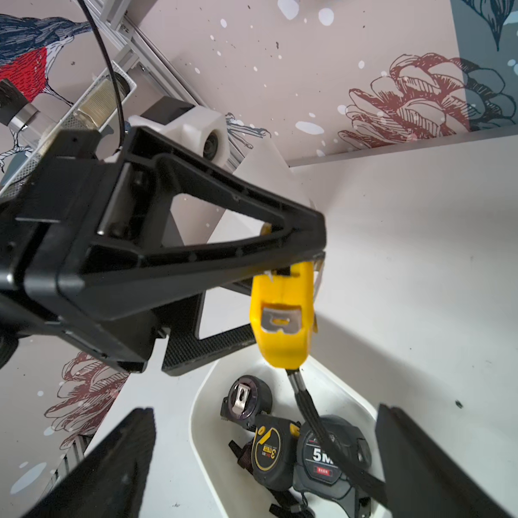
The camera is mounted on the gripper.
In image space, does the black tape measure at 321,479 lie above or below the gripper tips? Below.
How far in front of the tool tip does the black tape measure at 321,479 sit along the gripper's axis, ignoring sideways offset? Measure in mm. ~91 mm.
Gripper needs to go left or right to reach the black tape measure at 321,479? Right.
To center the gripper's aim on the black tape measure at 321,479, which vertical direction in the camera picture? Down.
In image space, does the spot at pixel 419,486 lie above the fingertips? No.
